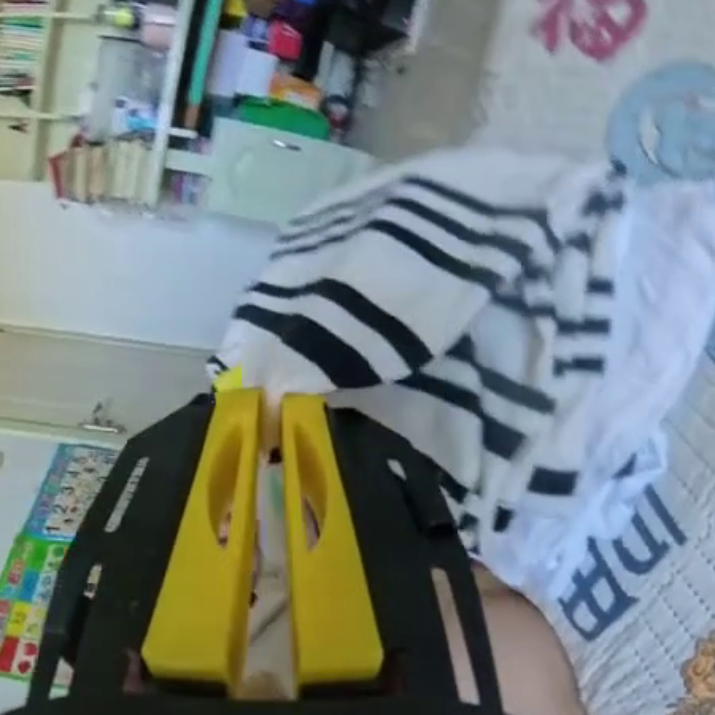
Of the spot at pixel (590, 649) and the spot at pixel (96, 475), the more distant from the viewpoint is the spot at pixel (96, 475).
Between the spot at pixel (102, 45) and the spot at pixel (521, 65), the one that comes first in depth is the spot at pixel (521, 65).
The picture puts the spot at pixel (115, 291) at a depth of 2.2 meters.
